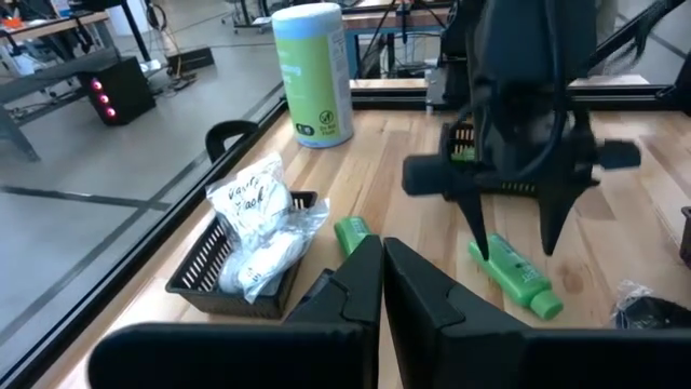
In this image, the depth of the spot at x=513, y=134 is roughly 25 cm.
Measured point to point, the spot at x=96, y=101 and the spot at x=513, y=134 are 394 cm apart.
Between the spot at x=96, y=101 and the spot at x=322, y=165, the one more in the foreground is the spot at x=322, y=165.
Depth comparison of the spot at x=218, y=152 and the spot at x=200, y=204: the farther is the spot at x=218, y=152.
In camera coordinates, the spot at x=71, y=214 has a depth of 220 cm.
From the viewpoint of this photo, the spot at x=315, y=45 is 52 cm away.
